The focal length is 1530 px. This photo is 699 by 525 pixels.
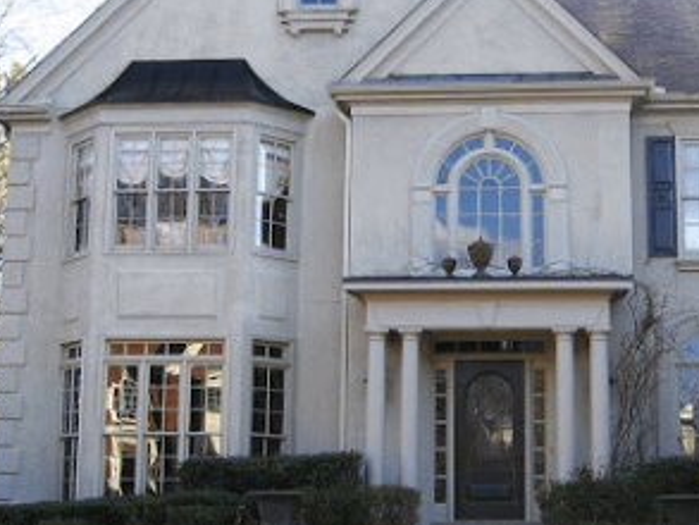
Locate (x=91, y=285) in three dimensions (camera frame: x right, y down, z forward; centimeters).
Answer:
(-352, 31, 2143)

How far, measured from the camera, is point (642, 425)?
66.9 feet

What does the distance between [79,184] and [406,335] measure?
5596 millimetres

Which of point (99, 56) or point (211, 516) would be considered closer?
point (211, 516)

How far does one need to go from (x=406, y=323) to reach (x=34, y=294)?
5.74 m

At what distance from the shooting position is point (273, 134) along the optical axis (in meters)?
21.7

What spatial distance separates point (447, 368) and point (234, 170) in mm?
4019

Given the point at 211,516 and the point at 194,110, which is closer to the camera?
the point at 211,516

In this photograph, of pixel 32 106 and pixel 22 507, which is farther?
pixel 32 106

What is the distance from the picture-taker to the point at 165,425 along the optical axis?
21.1 metres

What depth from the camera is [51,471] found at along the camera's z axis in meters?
21.9

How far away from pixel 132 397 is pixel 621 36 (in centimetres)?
887

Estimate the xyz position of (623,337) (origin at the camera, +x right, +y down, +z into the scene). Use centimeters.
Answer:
(372, 102, 2067)

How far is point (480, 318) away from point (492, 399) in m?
1.77

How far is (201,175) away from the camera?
21592mm

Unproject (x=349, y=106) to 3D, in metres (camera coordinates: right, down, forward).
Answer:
(0.00, -2.14, 21.07)

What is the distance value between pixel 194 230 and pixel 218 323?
1357 millimetres

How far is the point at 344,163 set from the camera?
72.0 feet

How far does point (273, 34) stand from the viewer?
22502 mm

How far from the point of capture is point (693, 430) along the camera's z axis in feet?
67.7

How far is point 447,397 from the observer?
21086 mm
